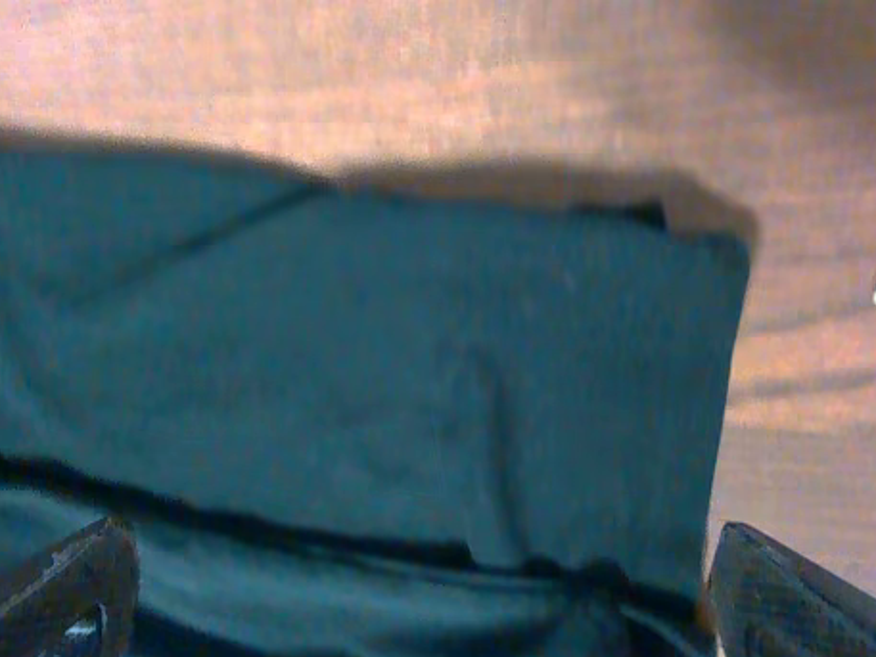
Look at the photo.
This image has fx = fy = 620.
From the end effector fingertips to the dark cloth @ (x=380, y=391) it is 17 centimetres.
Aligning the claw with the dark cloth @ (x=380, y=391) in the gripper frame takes 2 centimetres left and 6 centimetres down.
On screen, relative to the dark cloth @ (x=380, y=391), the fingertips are lower.
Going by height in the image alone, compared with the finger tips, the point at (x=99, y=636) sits lower.
